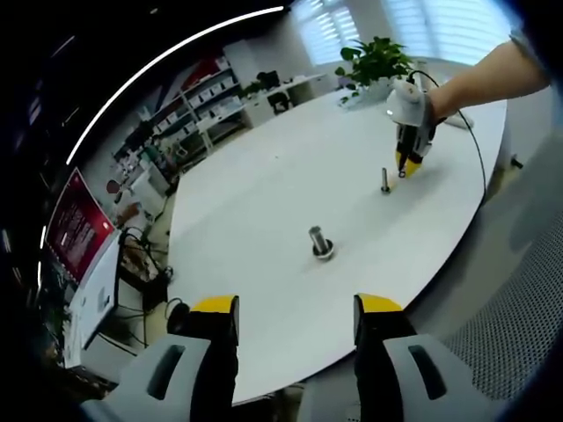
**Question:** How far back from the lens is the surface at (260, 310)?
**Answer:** Looks like 28.9 centimeters.

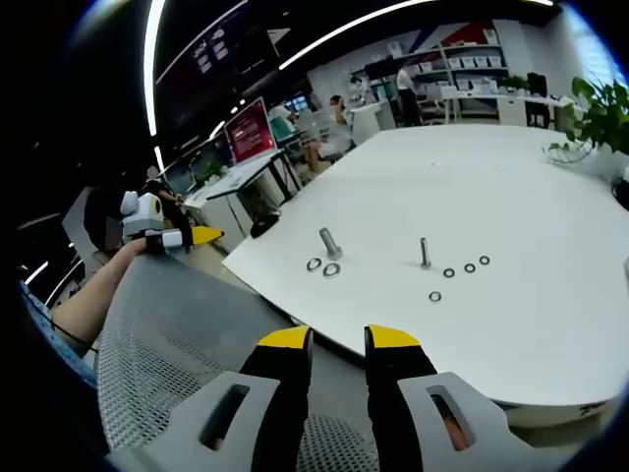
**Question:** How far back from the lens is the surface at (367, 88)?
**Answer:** Looks like 397.6 centimeters.

